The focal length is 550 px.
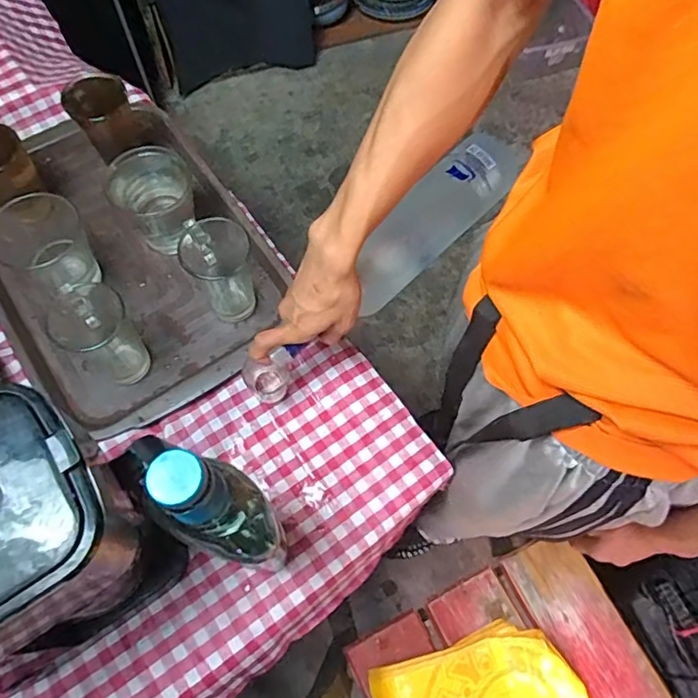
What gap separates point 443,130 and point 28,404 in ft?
1.140

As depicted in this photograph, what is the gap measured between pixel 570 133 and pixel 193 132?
1452 millimetres

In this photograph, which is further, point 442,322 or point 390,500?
point 442,322

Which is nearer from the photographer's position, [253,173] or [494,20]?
[494,20]

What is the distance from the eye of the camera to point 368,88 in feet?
5.417

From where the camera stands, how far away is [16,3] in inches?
32.62

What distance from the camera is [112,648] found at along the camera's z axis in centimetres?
50.3

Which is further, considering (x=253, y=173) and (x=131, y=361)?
(x=253, y=173)

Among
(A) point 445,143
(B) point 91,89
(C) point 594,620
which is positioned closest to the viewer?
(A) point 445,143

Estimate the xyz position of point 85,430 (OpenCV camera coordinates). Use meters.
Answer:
(-0.273, 0.084, 0.567)

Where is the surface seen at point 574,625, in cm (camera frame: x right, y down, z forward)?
(31.1, 38.2, 75.5)

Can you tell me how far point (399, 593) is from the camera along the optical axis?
1.140 m

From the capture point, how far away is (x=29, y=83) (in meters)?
0.722

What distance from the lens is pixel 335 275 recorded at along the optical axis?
1.557 feet

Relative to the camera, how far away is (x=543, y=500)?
1.497 feet

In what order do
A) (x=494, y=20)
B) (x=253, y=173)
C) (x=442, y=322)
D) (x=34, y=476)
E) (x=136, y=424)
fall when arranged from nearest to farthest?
(x=34, y=476) → (x=494, y=20) → (x=136, y=424) → (x=442, y=322) → (x=253, y=173)

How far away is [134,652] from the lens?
0.501 metres

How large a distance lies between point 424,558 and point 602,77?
1.074 m

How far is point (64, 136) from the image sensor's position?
722 millimetres

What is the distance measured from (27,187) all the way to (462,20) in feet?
1.810

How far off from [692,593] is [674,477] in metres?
0.487

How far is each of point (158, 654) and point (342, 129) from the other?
4.698ft

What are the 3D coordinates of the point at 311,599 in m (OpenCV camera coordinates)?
(-0.037, 0.243, 0.532)
